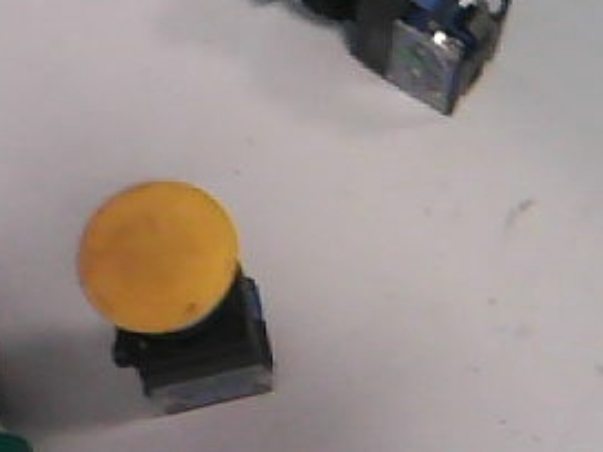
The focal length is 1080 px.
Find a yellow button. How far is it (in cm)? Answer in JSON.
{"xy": [158, 251], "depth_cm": 23.6}
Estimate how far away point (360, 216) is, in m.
0.347
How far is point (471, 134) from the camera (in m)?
0.357
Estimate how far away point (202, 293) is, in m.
0.239
